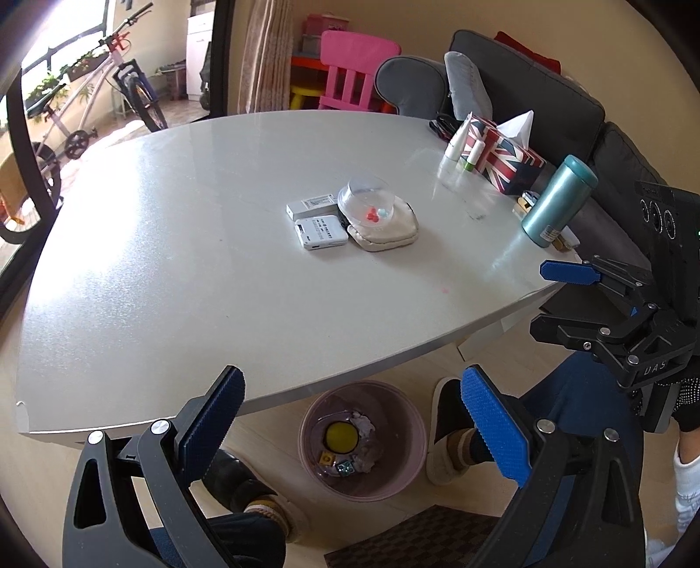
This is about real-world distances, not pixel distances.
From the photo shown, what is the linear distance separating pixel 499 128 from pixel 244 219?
531mm

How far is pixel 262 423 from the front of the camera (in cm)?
54.2

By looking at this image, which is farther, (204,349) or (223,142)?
(223,142)

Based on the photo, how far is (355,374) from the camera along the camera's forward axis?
206 millimetres

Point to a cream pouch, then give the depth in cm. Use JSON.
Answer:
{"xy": [390, 234], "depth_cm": 26.5}

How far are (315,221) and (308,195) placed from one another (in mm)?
58

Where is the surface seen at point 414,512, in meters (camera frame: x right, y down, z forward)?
(0.146, 0.519, 0.477)

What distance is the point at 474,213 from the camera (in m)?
0.360

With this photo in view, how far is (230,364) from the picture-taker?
179 millimetres

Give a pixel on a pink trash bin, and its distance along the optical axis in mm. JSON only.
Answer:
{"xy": [411, 437], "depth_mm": 432}

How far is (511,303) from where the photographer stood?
273mm

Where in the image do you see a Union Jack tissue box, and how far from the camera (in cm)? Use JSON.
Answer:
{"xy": [503, 157], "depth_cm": 39.8}

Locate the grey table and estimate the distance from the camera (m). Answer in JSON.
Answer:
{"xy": [175, 262], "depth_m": 0.214}

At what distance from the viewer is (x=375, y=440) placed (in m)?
0.550

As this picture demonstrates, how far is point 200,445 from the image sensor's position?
0.067 meters

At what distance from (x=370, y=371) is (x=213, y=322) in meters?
0.133

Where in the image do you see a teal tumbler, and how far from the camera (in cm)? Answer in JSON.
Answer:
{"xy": [558, 201], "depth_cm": 29.7}

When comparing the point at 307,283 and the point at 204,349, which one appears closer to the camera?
the point at 204,349

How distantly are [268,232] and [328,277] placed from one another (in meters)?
0.081

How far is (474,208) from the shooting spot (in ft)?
1.211

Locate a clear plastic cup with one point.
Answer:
(366, 202)

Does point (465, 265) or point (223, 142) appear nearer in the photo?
point (465, 265)

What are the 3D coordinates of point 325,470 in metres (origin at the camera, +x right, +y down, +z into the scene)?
(-0.061, 0.381, 0.495)
